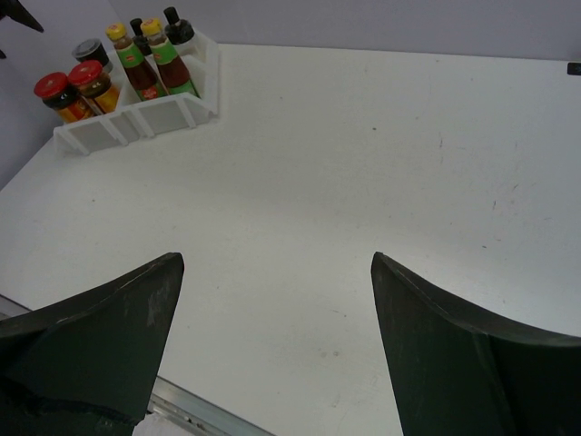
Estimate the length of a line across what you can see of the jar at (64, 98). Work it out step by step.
True size ≈ 5.6 cm
Opposite edges: (52, 108), (76, 90)
Apparent size = √((76 - 52)² + (108 - 90)²) = 30 px
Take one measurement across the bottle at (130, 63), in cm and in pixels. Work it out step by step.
True size ≈ 4.1 cm
Opposite edges: (124, 68), (143, 56)
Apparent size = √((143 - 124)² + (68 - 56)²) = 22 px
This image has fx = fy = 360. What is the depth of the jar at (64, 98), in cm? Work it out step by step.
Distance = focal length × true size / apparent size = 360 × 5.6 / 30 = 67.2 cm
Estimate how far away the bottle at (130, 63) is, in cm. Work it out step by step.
Distance = focal length × true size / apparent size = 360 × 4.1 / 22 = 67.1 cm
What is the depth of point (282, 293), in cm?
48.4
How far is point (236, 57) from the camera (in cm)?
81.8
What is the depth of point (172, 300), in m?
0.140
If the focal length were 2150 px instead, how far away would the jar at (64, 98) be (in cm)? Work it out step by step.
Distance = focal length × true size / apparent size = 2150 × 5.6 / 30 = 401.3 cm
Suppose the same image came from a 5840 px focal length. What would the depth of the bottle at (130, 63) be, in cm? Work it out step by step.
Distance = focal length × true size / apparent size = 5840 × 4.1 / 22 = 1088.4 cm
